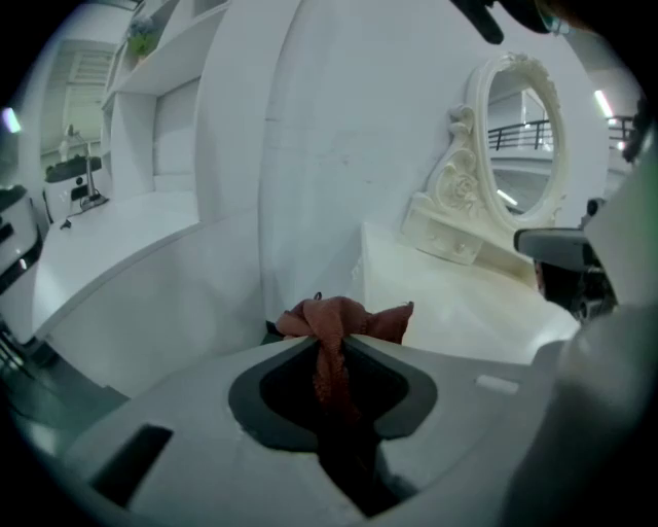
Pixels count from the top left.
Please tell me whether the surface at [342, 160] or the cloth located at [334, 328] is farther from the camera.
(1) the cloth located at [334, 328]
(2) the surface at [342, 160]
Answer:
2
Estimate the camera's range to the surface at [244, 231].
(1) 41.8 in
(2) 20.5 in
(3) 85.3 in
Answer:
2
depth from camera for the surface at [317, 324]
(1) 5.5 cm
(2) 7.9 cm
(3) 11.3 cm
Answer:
3
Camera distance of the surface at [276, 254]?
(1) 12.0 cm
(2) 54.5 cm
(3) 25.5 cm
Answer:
2
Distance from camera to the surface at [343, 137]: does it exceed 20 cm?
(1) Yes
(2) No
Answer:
1
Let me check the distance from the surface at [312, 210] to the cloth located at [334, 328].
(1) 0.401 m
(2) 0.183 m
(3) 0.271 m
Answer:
1
